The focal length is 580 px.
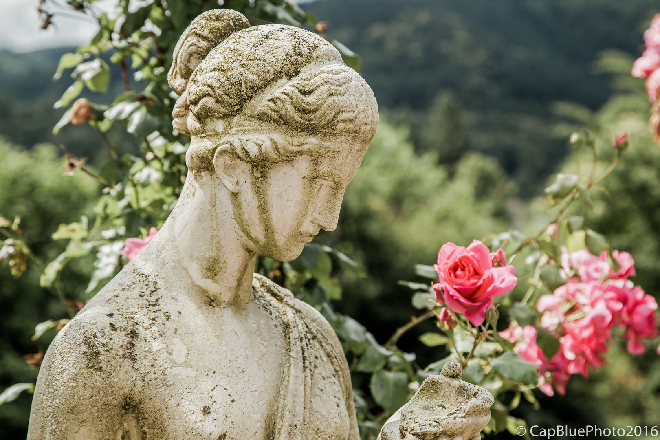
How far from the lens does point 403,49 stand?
77.1m

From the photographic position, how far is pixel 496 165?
42.9 m

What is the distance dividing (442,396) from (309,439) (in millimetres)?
322

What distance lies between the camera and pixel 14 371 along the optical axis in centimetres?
956

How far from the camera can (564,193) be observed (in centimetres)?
225

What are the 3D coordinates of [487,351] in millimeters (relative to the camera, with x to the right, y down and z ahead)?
(564, 472, 2061)

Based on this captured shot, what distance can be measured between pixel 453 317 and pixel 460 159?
47081 millimetres

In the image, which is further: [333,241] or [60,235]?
[333,241]

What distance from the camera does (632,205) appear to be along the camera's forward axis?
47.6 feet

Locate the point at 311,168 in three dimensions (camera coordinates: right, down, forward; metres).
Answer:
(-0.04, -0.11, 1.22)

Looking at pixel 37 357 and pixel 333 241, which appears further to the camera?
pixel 333 241

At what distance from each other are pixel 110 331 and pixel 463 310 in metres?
0.91

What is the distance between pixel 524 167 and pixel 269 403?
214 feet

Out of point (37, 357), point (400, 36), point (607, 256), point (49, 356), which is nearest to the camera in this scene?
point (49, 356)

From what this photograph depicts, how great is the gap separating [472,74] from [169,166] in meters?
78.9

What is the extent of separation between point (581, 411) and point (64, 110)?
1295 inches

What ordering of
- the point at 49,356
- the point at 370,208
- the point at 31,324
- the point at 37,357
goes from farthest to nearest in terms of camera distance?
the point at 370,208
the point at 31,324
the point at 37,357
the point at 49,356

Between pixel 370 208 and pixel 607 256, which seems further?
pixel 370 208

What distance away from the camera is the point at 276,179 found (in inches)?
47.8

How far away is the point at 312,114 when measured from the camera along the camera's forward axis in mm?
1159

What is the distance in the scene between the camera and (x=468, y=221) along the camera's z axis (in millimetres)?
20078

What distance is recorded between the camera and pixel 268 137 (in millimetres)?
1174

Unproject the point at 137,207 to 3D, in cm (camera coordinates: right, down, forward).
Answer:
(-77, -5, 229)
